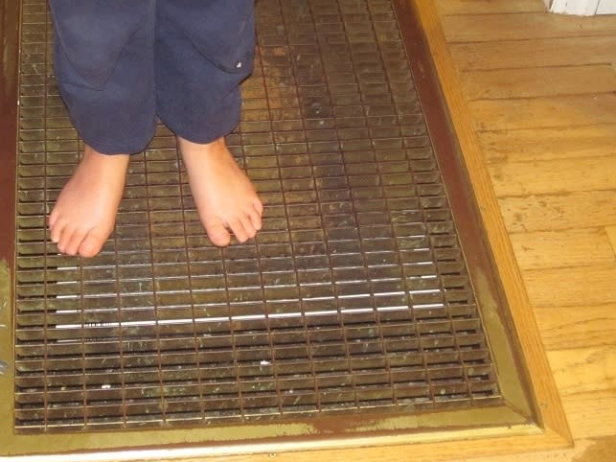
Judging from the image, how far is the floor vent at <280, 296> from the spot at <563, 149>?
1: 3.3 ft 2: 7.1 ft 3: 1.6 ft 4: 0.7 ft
3
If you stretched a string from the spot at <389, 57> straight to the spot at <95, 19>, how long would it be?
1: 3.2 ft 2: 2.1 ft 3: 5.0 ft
2
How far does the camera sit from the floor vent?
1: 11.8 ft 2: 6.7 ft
2
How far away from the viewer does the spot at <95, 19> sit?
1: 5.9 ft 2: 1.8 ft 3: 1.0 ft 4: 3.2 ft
1
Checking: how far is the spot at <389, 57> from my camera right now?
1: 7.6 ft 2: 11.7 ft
1
